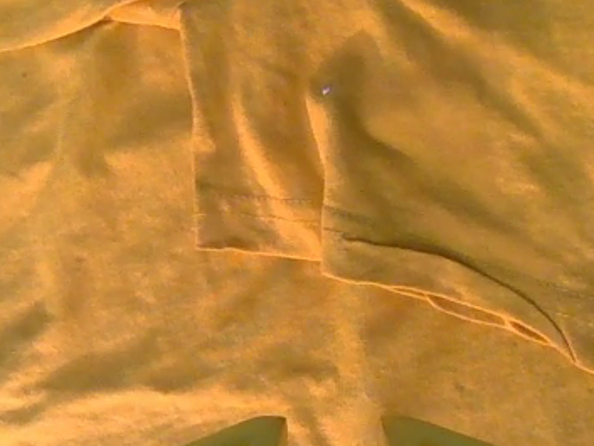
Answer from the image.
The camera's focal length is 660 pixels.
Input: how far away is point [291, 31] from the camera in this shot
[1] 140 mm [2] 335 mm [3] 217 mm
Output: [3] 217 mm
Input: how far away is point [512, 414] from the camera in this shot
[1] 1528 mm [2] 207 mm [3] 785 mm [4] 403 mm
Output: [2] 207 mm
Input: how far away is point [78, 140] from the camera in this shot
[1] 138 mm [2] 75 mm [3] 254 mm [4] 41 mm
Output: [3] 254 mm
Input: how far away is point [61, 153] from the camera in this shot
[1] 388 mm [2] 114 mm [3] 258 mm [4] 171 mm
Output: [3] 258 mm
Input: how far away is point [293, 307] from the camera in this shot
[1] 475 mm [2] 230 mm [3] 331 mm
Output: [2] 230 mm
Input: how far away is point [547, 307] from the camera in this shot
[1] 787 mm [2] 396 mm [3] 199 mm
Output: [3] 199 mm
